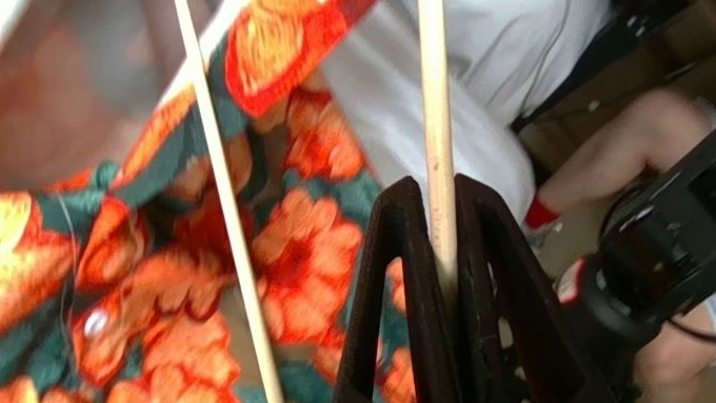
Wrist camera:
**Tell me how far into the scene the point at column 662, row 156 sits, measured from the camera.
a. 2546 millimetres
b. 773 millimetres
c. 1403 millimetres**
c. 1403 millimetres

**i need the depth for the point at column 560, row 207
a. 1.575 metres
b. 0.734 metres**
a. 1.575 metres

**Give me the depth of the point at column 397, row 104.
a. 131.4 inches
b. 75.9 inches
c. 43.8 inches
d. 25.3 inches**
d. 25.3 inches

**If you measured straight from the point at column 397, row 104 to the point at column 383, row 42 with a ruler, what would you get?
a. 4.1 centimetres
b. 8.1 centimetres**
b. 8.1 centimetres

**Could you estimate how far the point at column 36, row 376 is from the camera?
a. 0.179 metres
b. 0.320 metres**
b. 0.320 metres

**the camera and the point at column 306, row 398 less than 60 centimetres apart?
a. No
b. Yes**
b. Yes

